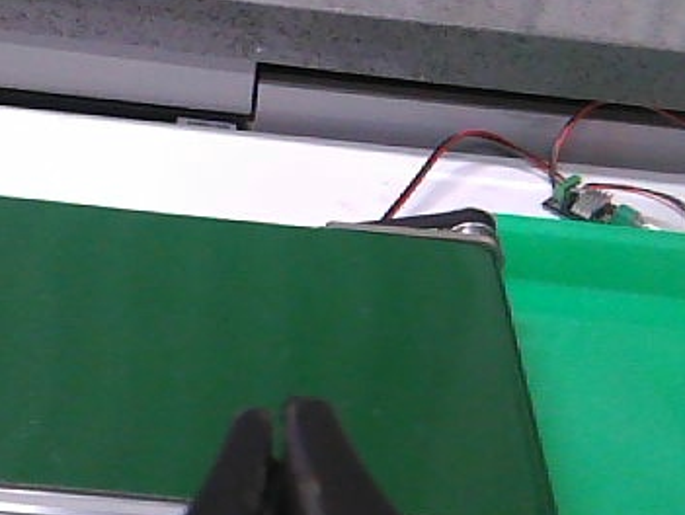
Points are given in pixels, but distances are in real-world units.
Input: So how far is the spot at pixel [676, 332] from the spot at pixel [572, 125]? Answer in a sentence.
Output: A straight line from the spot at pixel [676, 332] to the spot at pixel [572, 125] would be 15.7 cm long.
Input: depth from camera for the spot at pixel [453, 153]
Answer in a sentence.
Output: The spot at pixel [453, 153] lies at roughly 61.5 cm from the camera.
Input: From the camera's point of view, is the spot at pixel [576, 209] more than 30 cm away? Reply YES or NO.
Output: YES.
Input: what's the real distance the spot at pixel [576, 209] to the spot at pixel [453, 153]
Answer in a sentence.
Output: The distance from the spot at pixel [576, 209] to the spot at pixel [453, 153] is 8.7 cm.
